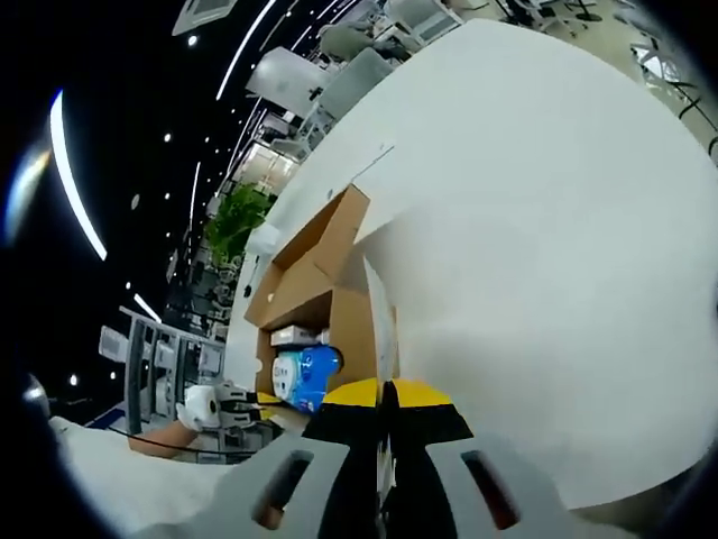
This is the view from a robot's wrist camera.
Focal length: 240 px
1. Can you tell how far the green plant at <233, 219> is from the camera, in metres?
0.766 m.
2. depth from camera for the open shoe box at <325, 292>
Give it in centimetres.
I'd say 25.3 cm.
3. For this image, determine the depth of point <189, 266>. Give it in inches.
Somewhere near 184.1 in.
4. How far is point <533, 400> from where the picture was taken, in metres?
0.140 m from the camera.
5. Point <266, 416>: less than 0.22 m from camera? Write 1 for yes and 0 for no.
0
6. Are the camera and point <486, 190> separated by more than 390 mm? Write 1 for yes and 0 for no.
0
